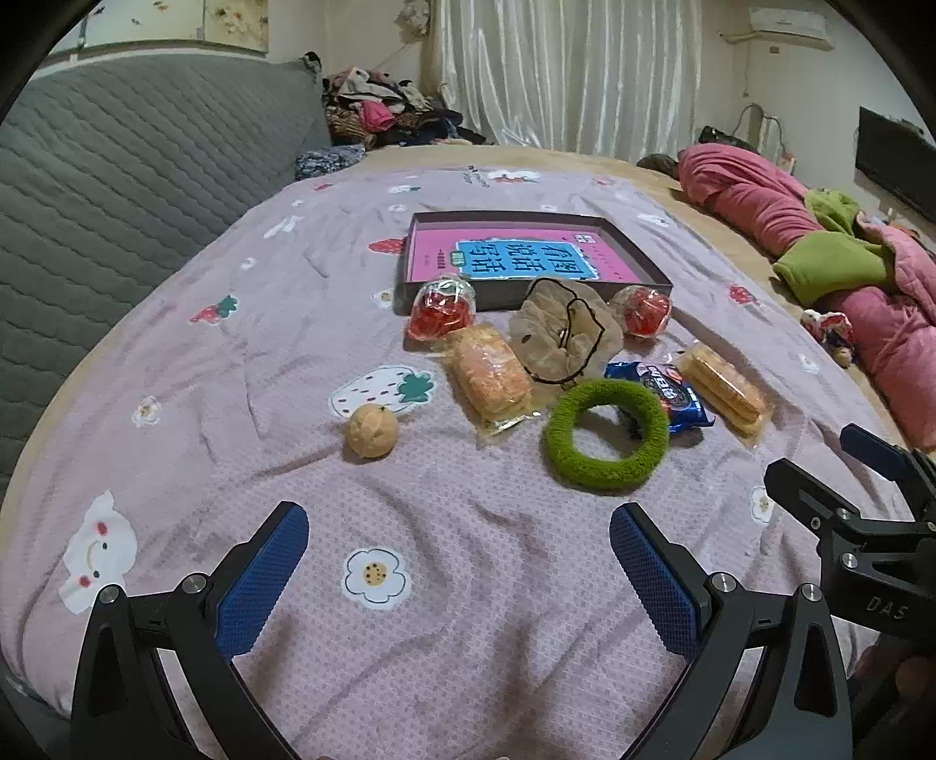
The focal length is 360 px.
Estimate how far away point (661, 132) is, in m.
2.049
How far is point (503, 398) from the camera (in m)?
0.235
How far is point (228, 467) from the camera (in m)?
0.207
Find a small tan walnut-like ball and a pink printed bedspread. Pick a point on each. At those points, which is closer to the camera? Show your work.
Small tan walnut-like ball: at (370, 431), depth ~ 21.9 cm
Pink printed bedspread: at (468, 673), depth ~ 13.2 cm
Depths: 13.2 < 21.9
Closer: pink printed bedspread
